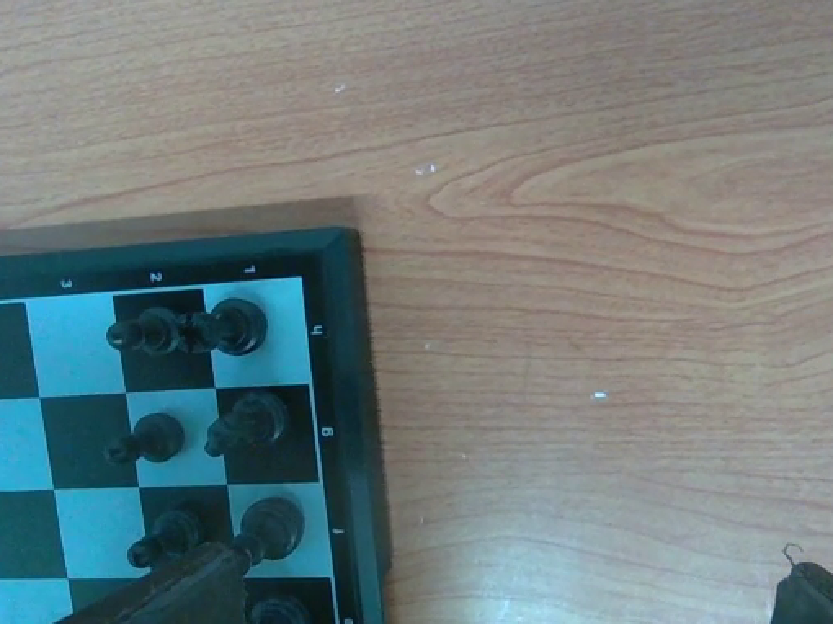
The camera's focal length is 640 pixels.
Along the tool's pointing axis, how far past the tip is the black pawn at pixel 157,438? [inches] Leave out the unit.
3.8

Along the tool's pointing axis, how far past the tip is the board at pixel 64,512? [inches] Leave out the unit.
3.8

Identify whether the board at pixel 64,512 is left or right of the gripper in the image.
left

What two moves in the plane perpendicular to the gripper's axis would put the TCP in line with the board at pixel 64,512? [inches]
left 6.0, down 2.6

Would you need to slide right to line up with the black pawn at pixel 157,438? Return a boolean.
False

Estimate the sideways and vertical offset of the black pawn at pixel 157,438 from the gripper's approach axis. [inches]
left 4.4, down 1.4

